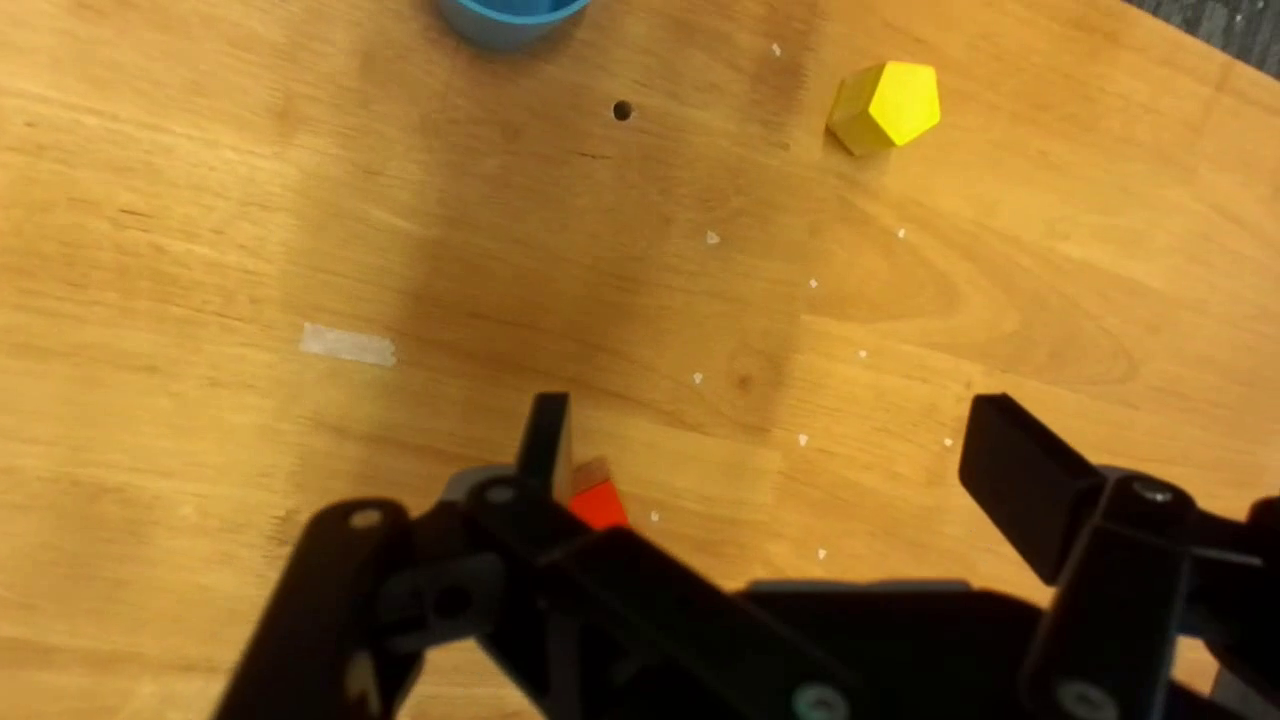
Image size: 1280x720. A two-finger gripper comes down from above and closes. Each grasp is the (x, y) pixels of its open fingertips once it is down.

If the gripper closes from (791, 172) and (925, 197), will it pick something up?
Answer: No

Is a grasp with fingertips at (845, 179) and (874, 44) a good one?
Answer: Yes

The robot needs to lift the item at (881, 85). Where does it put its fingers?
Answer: [[855, 53], [886, 169]]

